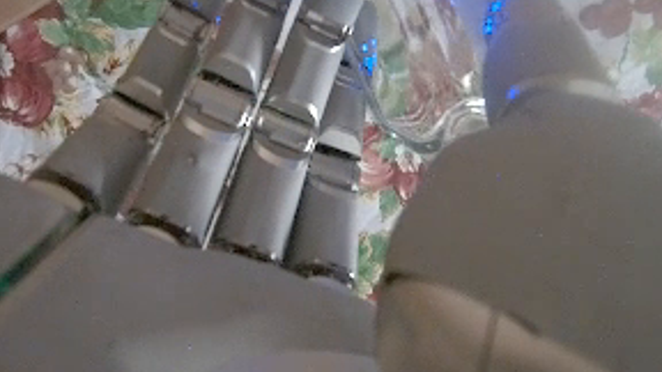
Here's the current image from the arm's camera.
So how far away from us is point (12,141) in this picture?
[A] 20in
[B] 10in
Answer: A
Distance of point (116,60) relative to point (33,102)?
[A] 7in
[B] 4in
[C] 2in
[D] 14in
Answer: B
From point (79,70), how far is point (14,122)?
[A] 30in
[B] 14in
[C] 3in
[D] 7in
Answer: C
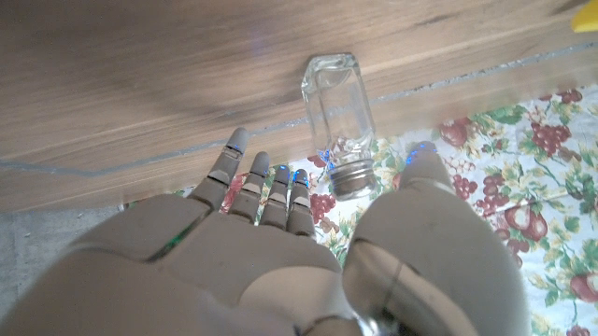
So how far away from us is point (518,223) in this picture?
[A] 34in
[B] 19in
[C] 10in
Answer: B
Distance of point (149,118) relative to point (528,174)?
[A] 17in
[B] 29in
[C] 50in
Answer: B
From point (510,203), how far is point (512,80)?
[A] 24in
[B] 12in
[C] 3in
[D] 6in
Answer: B
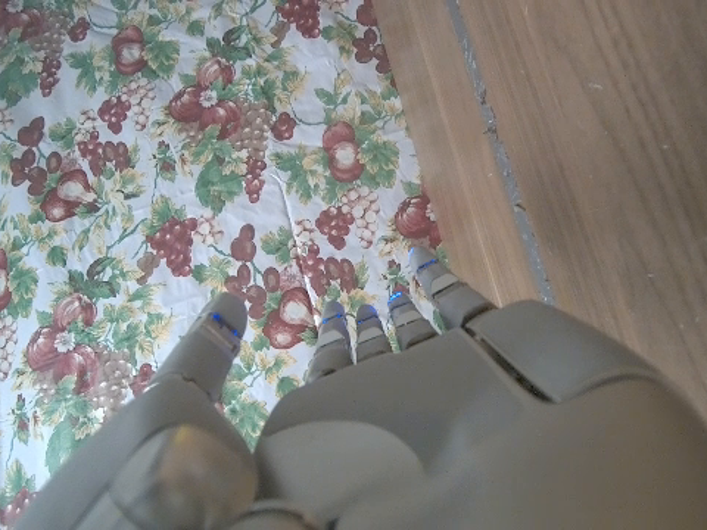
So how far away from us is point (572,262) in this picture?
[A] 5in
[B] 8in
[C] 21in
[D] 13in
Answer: B
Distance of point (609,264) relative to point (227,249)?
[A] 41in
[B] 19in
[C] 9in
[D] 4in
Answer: B
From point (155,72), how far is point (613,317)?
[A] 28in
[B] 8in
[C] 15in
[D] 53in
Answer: A
